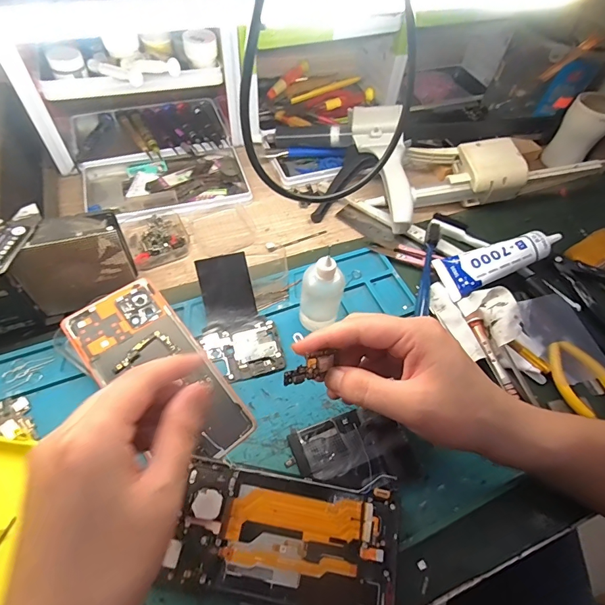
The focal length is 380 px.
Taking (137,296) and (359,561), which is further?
(137,296)

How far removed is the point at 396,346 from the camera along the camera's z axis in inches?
9.40

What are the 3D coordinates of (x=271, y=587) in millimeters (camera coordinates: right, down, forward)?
(-19, 177, 238)

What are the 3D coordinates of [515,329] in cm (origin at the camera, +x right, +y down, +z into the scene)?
(18.3, 2.3, 32.9)

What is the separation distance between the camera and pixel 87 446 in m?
0.16

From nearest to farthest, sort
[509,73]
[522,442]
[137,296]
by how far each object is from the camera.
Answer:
[522,442] < [137,296] < [509,73]

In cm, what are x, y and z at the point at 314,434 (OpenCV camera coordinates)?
(0.9, 10.0, 29.1)

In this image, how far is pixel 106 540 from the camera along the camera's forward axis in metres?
0.16

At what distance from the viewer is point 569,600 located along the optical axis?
0.48 meters

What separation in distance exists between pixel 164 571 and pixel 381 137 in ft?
1.42

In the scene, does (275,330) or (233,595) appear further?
(275,330)

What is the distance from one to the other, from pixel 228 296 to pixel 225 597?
0.22 metres

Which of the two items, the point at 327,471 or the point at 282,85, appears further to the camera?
the point at 282,85

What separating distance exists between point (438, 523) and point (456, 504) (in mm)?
19

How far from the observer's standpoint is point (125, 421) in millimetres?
181

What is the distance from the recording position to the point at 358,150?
1.414ft

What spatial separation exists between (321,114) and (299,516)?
478mm

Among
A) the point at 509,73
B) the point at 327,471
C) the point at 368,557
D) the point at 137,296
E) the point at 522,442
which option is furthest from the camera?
the point at 509,73

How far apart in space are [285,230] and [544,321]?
274mm

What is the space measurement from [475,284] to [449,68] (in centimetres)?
46.6

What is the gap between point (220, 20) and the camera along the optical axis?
0.38m

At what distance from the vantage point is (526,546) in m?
0.27

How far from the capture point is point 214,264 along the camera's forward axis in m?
0.34
